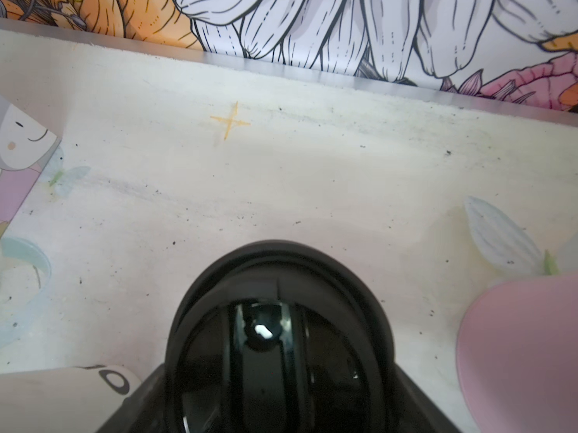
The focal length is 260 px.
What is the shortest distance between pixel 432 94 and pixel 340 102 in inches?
3.13

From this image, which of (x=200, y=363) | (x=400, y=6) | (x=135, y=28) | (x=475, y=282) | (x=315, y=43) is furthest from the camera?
(x=135, y=28)

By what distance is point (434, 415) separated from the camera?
0.06 m

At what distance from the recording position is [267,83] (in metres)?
0.24

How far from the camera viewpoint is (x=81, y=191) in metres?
0.21

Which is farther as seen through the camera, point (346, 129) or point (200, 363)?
point (346, 129)

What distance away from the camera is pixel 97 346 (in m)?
0.17

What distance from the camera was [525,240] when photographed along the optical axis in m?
0.19

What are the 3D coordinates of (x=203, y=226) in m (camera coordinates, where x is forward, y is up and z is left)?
(0.195, -0.007, 0.065)

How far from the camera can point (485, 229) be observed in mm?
191

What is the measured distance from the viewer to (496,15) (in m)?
0.19

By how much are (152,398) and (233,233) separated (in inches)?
5.16

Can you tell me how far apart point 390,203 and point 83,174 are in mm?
249

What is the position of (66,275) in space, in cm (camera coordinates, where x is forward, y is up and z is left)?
(18.4, -4.1, 16.4)

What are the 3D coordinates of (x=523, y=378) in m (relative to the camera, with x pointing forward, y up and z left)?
(0.116, -0.066, -0.102)

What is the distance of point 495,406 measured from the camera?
132mm

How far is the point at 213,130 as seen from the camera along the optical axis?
0.736 ft

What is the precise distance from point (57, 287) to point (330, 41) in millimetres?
282

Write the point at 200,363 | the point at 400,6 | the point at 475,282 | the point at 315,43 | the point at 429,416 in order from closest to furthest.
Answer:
1. the point at 429,416
2. the point at 200,363
3. the point at 475,282
4. the point at 400,6
5. the point at 315,43

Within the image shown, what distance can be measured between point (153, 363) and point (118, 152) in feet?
0.53

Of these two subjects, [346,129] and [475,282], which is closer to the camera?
[475,282]

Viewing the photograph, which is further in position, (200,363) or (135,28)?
(135,28)

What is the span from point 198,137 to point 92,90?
0.12 m
